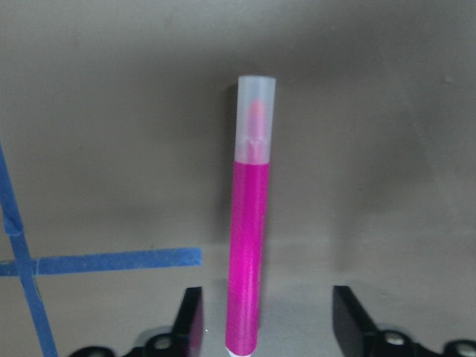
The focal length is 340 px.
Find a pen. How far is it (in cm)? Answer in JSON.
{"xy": [255, 88], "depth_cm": 14.4}
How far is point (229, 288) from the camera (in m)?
0.17
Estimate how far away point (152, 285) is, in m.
0.18
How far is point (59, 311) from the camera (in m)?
0.20
